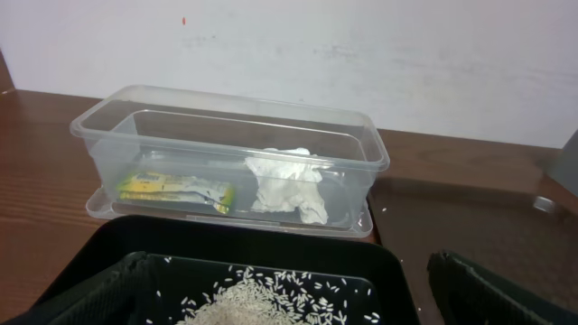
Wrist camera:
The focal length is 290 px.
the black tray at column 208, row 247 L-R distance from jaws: left: 8.0 cm
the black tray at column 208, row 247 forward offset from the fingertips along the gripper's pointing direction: 14.8 cm
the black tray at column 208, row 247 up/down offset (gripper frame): down: 12.7 cm
